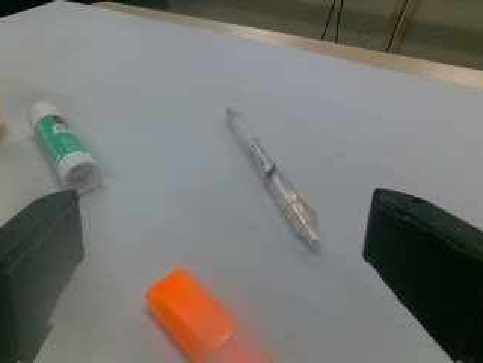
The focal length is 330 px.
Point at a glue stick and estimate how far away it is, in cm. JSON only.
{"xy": [71, 159], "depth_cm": 20.9}
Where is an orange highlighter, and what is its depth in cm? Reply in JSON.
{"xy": [207, 331], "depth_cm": 13.5}
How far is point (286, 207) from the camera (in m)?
0.20
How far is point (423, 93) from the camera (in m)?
0.30
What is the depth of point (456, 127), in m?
0.26
